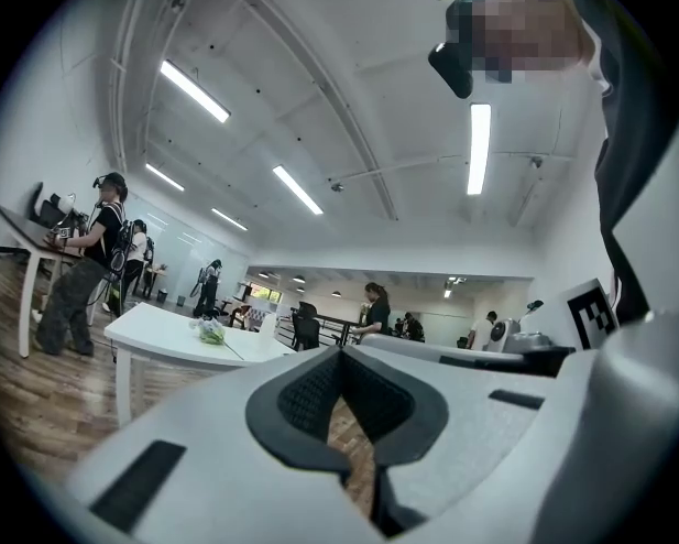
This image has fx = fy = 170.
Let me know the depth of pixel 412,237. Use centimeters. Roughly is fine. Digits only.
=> 341
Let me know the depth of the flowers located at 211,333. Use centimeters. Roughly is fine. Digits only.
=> 64
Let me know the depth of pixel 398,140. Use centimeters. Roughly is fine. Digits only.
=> 200
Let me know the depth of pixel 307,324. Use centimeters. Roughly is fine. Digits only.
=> 205
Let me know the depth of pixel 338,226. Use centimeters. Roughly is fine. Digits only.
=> 453
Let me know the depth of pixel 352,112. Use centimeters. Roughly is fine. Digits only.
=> 171
